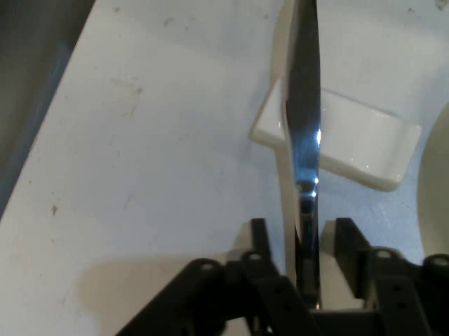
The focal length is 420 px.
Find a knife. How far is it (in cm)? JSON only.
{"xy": [303, 101], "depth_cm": 20.5}
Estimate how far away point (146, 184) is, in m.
0.225
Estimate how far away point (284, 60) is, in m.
0.232
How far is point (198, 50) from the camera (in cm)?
23.9
